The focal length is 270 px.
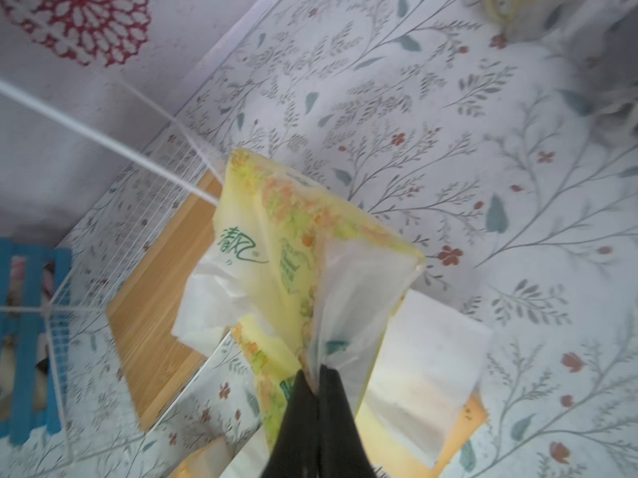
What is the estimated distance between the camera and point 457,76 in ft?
0.901

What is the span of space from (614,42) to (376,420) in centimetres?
29.0

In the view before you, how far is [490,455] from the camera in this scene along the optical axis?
201 millimetres

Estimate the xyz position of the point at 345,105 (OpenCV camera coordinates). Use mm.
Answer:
(32, -153, 325)

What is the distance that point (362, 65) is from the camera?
328 millimetres

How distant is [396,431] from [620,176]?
0.242 metres

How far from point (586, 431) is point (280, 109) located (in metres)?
0.416

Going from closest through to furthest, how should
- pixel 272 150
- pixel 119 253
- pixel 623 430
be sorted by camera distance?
pixel 623 430, pixel 272 150, pixel 119 253

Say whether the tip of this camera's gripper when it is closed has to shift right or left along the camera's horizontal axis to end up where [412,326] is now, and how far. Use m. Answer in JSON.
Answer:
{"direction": "right", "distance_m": 0.065}

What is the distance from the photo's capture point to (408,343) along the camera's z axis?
0.184m

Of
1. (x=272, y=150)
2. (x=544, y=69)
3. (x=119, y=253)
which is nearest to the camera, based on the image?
(x=544, y=69)

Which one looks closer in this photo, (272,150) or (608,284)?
(608,284)

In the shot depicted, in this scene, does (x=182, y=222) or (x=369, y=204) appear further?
(x=182, y=222)

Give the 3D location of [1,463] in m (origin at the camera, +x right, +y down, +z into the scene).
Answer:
(-0.551, 0.364, 0.466)

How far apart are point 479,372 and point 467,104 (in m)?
0.229

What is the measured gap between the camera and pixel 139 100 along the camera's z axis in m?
0.476

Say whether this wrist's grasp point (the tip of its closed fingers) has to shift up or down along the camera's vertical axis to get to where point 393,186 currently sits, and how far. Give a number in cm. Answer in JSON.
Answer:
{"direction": "up", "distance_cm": 10.1}

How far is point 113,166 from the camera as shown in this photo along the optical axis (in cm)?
53.4

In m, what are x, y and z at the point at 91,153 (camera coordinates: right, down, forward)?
(-0.430, -0.150, 0.498)

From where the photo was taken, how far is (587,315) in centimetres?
19.5

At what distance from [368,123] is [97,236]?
526 mm

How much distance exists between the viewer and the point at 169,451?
12.72 inches

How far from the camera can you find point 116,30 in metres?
0.397

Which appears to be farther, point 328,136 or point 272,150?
point 272,150

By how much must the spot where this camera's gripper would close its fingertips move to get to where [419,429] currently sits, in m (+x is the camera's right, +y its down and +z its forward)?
(0.064, 0.065, 0.077)

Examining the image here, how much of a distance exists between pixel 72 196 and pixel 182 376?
1.511ft

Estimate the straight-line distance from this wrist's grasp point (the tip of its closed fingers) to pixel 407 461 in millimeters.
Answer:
129
